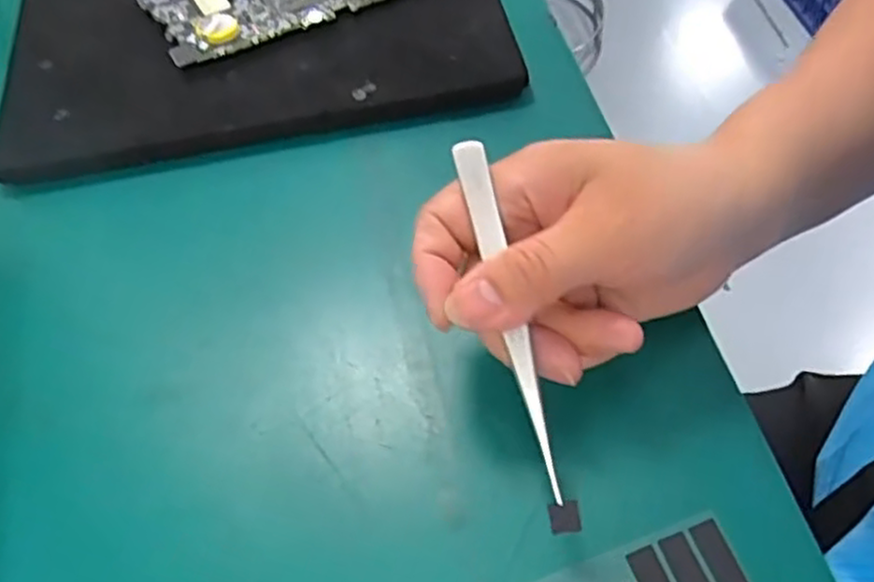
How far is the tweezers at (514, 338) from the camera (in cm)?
25.1
